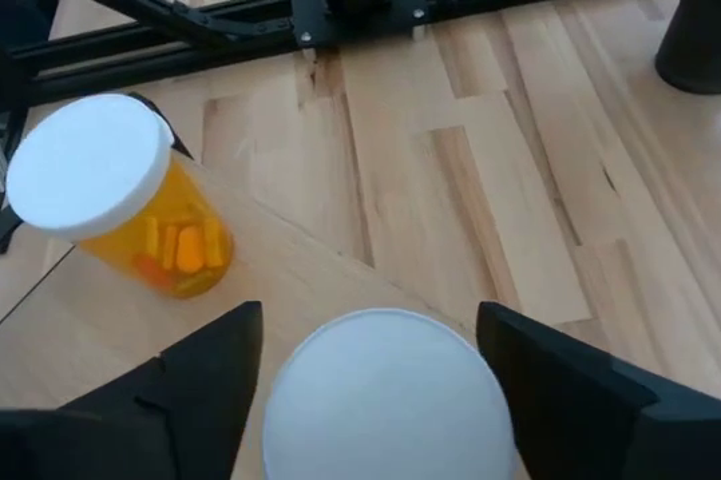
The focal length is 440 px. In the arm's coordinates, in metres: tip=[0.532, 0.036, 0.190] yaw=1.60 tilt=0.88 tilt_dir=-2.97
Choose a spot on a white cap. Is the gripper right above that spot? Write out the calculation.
White cap: pixel (380, 392)
Spot straight below the gripper: (400, 417)
Gap right in the image ≈ 0.002 m
Gap up in the image ≈ -0.022 m, ignoring height (the point only appears above the landing spot because of the viewpoint)
Image right, in the arm's axes = (cos(yaw), sin(yaw)) = (cos(1.60), sin(1.60)) = (-0.029, 1.000)
Image up, in the arm's axes = (-sin(yaw), cos(yaw)) = (-1.000, -0.029)
Move = gap right × image right + gap up × image up = 0.002 × (-0.029, 1.000) + (-0.022) × (-1.000, -0.029) = (0.022, 0.003) m
Goal = tip + move = (0.532, 0.036) + (0.022, 0.003) = (0.554, 0.039) m
Length of the move = √(0.022² + 0.003²) = 0.022 m
Lined up (within 0.02 m)? 0.022 ≥ 0.02, so no
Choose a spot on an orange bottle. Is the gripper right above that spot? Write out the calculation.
Orange bottle: pixel (122, 187)
Spot straight below the gripper: (400, 417)
Gap right in the image ≈ -0.062 m
Gap up in the image ≈ 0.030 m
Image right, in the arm's axes = (cos(yaw), sin(yaw)) = (cos(1.60), sin(1.60)) = (-0.029, 1.000)
Image up, in the arm's axes = (-sin(yaw), cos(yaw)) = (-1.000, -0.029)
Move = gap right × image right + gap up × image up = -0.062 × (-0.029, 1.000) + 0.030 × (-1.000, -0.029) = (-0.028, -0.063) m
Goal = tip + move = (0.532, 0.036) + (-0.028, -0.063) = (0.504, -0.027) m
Length of the move = √((-0.028)² + (-0.063)²) = 0.069 m
Lined up (within 0.02 m)? 0.069 ≥ 0.02, so no
